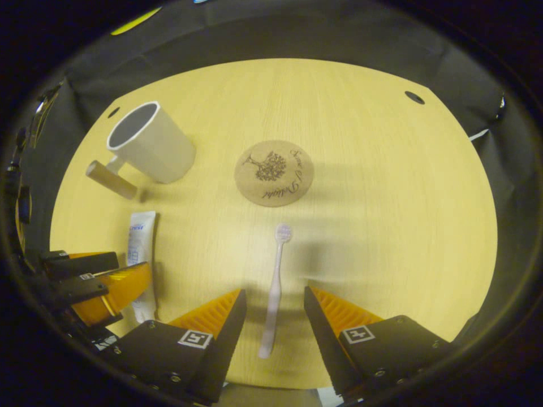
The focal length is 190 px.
<question>Compared with the spot at (127,235), is the spot at (412,300) farther from the camera? Reply YES or NO.</question>
<answer>NO</answer>
<question>For the spot at (248,259) and the spot at (312,294), which is farther from the camera?</question>
<answer>spot at (248,259)</answer>
<question>how far is the spot at (412,300) from the spot at (205,262) in real life
Give it in cm. Just the number.</question>
<answer>23.8</answer>
<question>How far back from the lens is the spot at (205,262)? Give it in cm. Just the number.</question>
<answer>17.0</answer>
